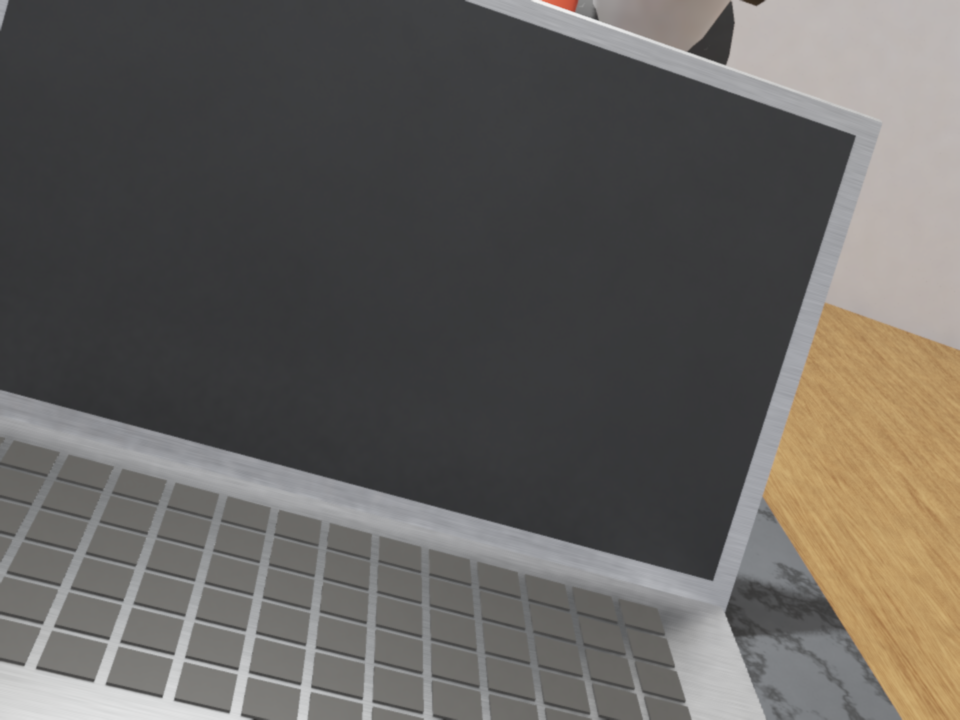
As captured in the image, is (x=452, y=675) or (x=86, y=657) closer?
(x=86, y=657)

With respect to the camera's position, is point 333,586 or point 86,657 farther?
point 333,586

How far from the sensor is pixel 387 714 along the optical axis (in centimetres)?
36.8

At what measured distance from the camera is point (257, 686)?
0.360m

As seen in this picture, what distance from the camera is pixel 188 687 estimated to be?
35.0 cm

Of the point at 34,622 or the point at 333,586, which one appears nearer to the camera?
the point at 34,622

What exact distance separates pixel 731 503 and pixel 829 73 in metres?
3.688

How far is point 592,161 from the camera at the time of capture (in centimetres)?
46.7

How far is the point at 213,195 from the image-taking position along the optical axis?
0.448m

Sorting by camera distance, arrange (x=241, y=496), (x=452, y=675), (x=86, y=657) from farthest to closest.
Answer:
(x=241, y=496) > (x=452, y=675) > (x=86, y=657)

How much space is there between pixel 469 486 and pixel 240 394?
0.093 m

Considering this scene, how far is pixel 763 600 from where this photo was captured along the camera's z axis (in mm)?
538

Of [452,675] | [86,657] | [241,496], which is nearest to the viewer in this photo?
[86,657]

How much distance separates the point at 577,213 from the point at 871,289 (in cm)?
390.4

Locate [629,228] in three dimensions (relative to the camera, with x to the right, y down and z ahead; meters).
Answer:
(0.057, -0.050, 0.472)

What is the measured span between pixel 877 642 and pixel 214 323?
193.1 centimetres

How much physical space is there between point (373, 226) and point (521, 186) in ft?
0.188

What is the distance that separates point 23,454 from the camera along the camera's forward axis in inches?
16.80

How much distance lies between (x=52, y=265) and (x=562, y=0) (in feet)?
0.864

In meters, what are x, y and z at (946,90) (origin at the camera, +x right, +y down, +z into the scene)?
(1.467, -0.847, 3.902)

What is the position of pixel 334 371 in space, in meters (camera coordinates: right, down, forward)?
(-0.054, 0.004, 0.461)

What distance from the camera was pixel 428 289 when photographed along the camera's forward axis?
1.520 feet

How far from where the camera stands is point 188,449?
457mm
